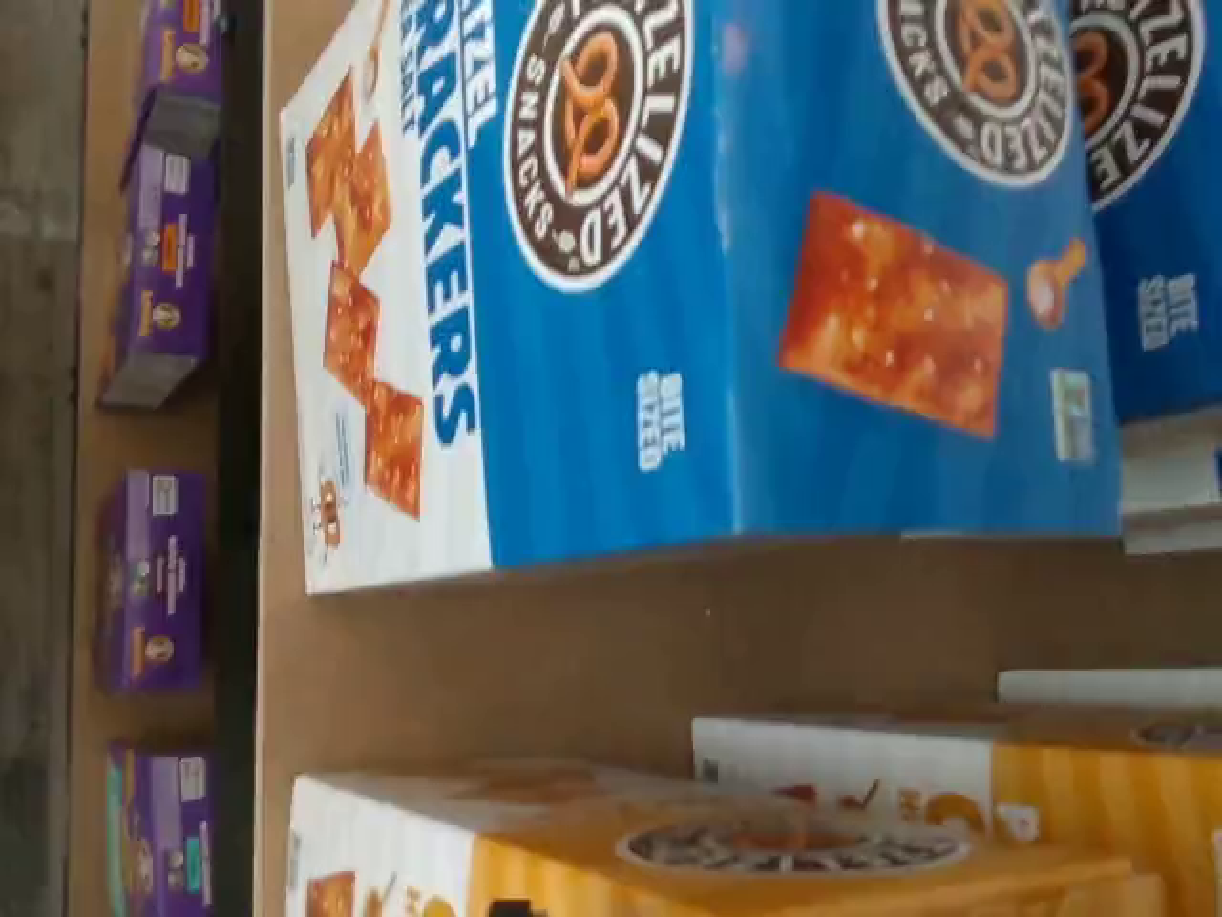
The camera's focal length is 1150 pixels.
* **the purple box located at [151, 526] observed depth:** 28.8 in
